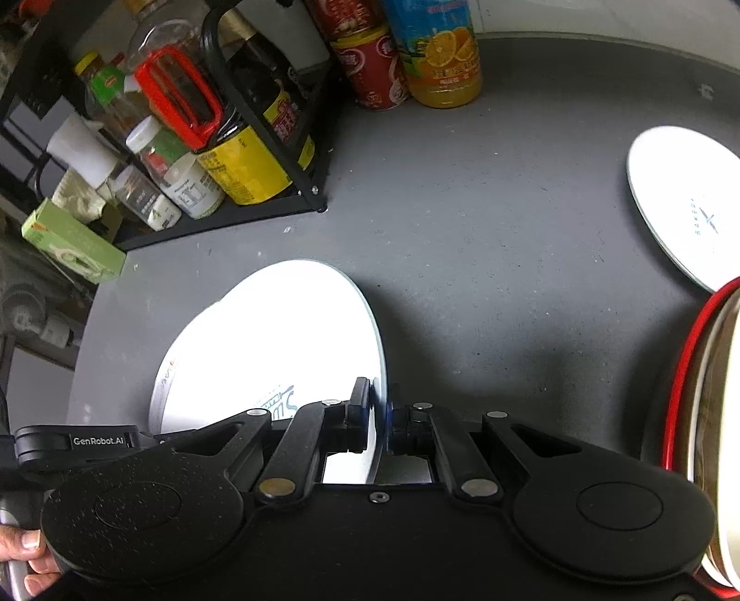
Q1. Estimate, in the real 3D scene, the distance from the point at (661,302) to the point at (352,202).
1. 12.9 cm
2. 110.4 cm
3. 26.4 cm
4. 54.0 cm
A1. 3

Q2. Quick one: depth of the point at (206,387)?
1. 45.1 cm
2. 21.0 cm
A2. 2

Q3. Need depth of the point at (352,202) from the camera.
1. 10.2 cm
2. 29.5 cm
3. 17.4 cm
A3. 2

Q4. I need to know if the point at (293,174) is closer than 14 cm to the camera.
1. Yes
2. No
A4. 2

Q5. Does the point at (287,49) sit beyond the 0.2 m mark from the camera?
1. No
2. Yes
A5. 2

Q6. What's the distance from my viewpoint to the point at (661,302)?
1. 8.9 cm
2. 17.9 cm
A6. 2

